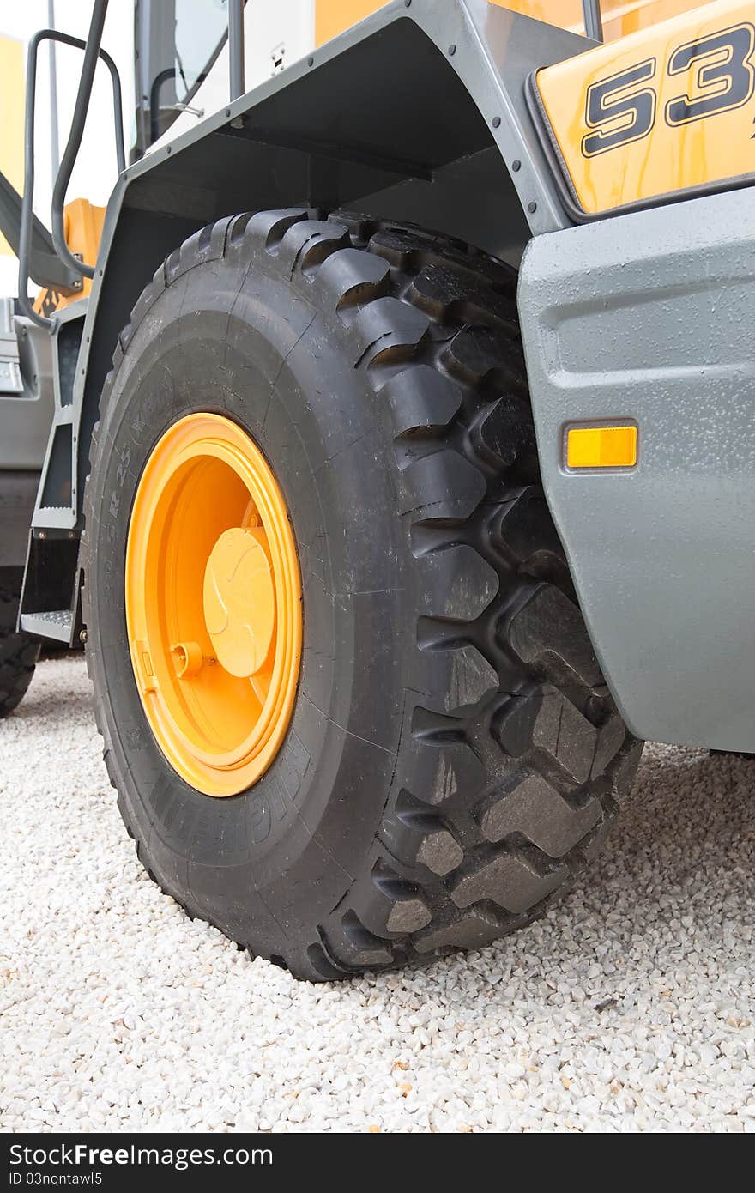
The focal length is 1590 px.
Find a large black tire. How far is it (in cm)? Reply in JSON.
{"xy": [389, 586], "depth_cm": 294.6}
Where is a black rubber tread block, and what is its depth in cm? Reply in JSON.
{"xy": [540, 816], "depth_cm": 299.1}
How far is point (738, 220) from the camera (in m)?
2.45
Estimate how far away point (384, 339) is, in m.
2.95
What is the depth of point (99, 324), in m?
4.20
